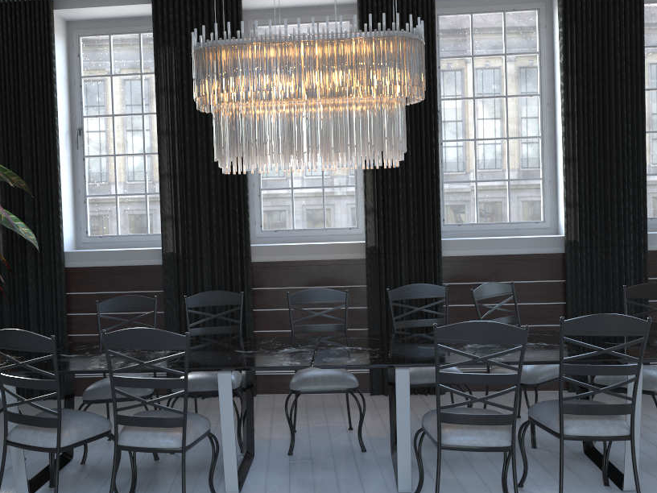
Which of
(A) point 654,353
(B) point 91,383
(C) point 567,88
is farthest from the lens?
(B) point 91,383

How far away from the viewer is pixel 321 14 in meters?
5.98

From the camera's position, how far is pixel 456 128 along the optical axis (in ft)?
19.6

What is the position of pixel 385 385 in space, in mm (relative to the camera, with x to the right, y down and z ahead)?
(446, 1094, 5659)

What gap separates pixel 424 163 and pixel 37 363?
3190 mm

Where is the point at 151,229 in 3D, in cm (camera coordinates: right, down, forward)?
(-154, -14, 615)

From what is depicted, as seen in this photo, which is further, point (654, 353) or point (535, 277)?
point (535, 277)

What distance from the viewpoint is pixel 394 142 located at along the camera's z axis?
3.81 meters

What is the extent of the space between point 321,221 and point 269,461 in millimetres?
2402

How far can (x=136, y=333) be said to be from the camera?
319 centimetres

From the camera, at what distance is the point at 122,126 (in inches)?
241

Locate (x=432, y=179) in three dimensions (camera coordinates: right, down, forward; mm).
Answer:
(812, -525, 5597)

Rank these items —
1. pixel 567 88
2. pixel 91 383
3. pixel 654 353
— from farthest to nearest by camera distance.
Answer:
pixel 91 383 > pixel 567 88 > pixel 654 353

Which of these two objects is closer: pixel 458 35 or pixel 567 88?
pixel 567 88

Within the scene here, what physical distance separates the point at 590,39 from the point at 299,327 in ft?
10.2

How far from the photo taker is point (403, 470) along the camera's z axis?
3636mm

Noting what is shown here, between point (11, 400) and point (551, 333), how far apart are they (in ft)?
9.91

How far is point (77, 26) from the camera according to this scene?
6.09m

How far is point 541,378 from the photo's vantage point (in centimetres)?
438

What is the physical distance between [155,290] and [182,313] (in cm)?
32

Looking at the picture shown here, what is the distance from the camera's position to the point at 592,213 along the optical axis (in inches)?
218

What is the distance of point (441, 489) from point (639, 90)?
11.4 feet

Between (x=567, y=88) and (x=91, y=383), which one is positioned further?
(x=91, y=383)
